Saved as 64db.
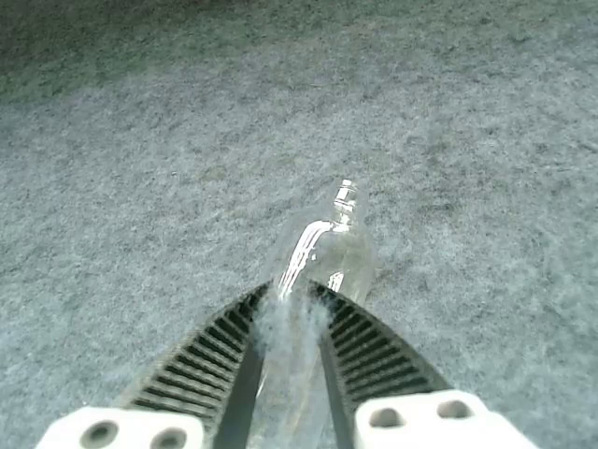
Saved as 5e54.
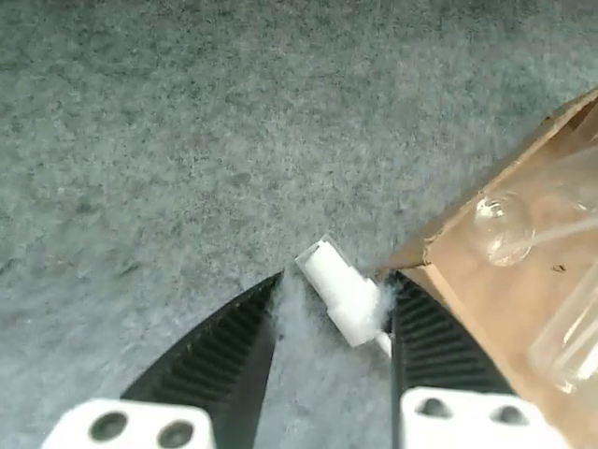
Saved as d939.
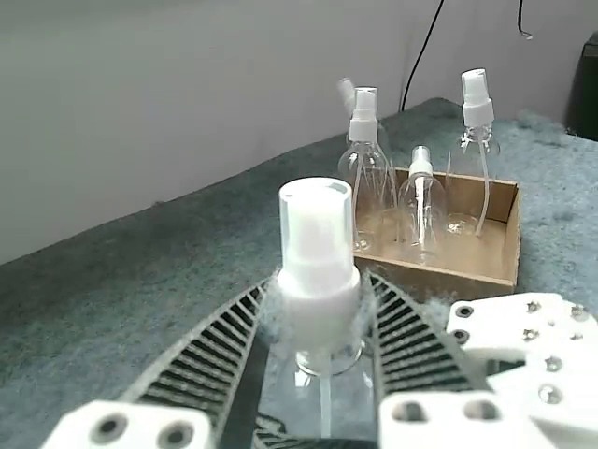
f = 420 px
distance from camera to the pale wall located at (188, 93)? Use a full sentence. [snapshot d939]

The camera is separated from the pale wall located at (188, 93) by 46.7 centimetres.

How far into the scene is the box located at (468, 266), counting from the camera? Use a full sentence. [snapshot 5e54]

The camera is separated from the box located at (468, 266) by 19.8 centimetres.

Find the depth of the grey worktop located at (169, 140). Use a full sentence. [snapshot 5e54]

The distance from the camera to the grey worktop located at (169, 140) comes out to 17.3 centimetres.

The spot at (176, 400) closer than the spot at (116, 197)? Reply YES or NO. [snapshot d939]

YES

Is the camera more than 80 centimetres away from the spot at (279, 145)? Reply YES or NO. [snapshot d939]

NO

